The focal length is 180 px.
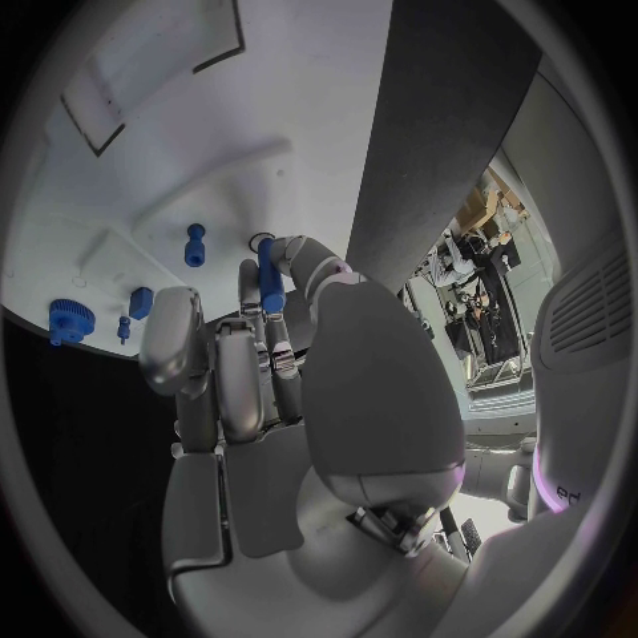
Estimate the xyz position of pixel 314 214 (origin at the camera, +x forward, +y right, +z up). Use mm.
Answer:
(135, -1, 67)

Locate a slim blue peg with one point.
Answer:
(269,275)

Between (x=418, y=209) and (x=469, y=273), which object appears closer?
(x=418, y=209)

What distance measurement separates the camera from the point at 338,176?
110mm

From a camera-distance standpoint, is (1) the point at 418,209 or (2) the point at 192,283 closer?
(2) the point at 192,283

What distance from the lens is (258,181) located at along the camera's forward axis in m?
0.090

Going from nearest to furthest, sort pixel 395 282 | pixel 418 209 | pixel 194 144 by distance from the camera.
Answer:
1. pixel 194 144
2. pixel 418 209
3. pixel 395 282

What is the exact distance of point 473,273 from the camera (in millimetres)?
1764

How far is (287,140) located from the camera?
0.079 meters

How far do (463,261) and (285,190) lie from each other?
2576 mm

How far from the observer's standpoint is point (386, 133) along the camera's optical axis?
91 millimetres

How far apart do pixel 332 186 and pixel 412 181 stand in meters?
0.083

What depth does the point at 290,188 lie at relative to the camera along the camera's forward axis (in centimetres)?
10.4

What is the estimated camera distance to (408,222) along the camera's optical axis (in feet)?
0.619

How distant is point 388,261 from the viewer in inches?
10.45

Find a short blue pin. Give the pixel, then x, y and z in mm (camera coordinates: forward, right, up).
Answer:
(197, 245), at (92, -71, 36)

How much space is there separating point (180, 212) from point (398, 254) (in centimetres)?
27.4

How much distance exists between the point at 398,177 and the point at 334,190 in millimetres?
61

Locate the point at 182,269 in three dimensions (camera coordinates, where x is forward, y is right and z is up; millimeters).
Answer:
(122, -110, 33)
